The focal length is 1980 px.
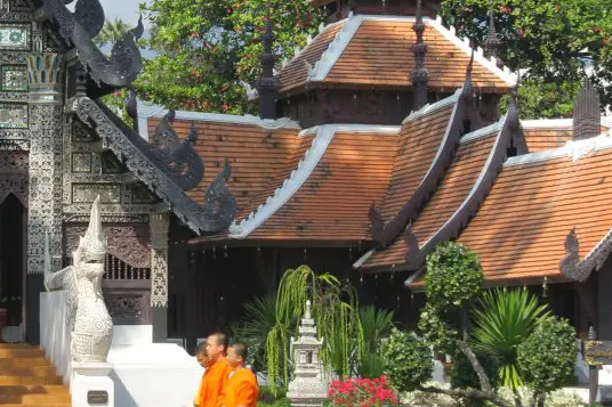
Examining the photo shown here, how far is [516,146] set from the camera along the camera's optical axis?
1081 inches

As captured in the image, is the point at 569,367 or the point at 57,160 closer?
the point at 569,367

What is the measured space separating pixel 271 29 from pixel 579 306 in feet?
28.1

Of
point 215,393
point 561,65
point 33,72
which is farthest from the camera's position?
point 561,65

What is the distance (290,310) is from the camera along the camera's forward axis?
25511mm

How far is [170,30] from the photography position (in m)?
39.5

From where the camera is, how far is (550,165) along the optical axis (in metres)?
26.3

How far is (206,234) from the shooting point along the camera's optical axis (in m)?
24.6

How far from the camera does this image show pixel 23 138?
943 inches

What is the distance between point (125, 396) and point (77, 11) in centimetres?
477

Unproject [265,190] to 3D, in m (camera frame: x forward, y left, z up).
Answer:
(28.93, 0.59, 0.18)

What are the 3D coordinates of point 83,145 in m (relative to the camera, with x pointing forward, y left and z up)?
(24.35, 2.74, 0.72)

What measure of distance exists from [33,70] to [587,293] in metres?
7.22

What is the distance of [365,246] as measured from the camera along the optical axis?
27840 mm

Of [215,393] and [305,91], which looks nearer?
[215,393]

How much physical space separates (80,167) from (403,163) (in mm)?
6612

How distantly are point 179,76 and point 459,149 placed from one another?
41.4 ft

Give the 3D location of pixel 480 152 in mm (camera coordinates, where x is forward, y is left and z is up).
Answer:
(27641, -2417, 716)

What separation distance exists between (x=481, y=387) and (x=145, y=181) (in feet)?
38.2

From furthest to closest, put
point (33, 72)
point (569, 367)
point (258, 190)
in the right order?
point (258, 190), point (33, 72), point (569, 367)

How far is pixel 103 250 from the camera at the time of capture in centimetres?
2238

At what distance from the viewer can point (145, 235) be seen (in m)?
24.7

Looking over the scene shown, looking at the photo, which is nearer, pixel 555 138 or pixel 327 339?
pixel 327 339
